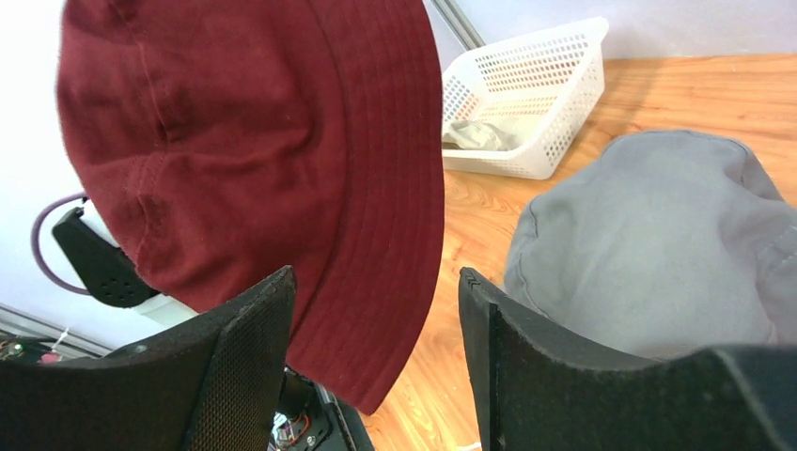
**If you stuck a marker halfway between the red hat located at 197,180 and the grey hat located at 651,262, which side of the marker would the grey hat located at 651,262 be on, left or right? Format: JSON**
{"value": "right"}

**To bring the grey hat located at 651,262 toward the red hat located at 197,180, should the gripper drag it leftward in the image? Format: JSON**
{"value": "yes"}

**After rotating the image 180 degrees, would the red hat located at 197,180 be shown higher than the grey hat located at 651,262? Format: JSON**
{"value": "no"}

